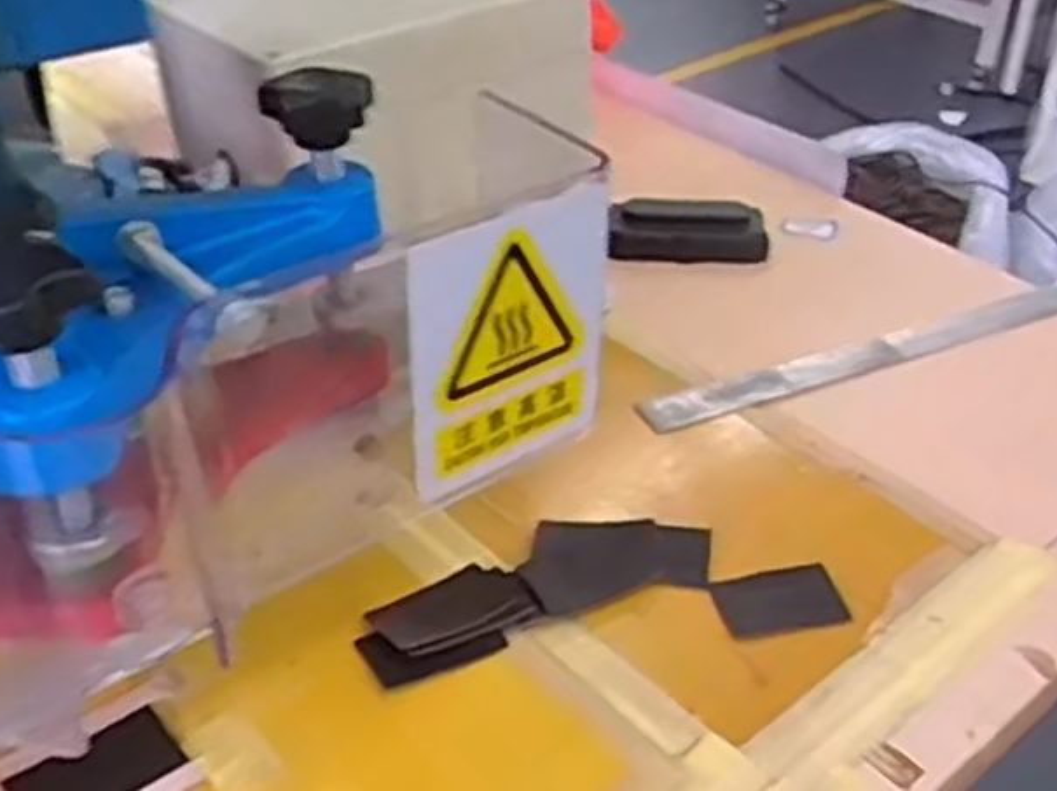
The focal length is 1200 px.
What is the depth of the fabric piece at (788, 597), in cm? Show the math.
Endpoints: (717, 612), (839, 592)
True span ≈ 5.4 cm
Span in pixels = √((839 - 717)² + (612 - 592)²) = 124 px
Distance = focal length · true span / span in pixels = 1200 · 5.4 / 124 = 52.3 cm
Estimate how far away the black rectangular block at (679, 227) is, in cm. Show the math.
Endpoints: (608, 229), (767, 233)
True span ≈ 10.3 cm
Span in pixels = √((767 - 608)² + (233 - 229)²) = 159 px
Distance = focal length · true span / span in pixels = 1200 · 10.3 / 159 = 77.7 cm
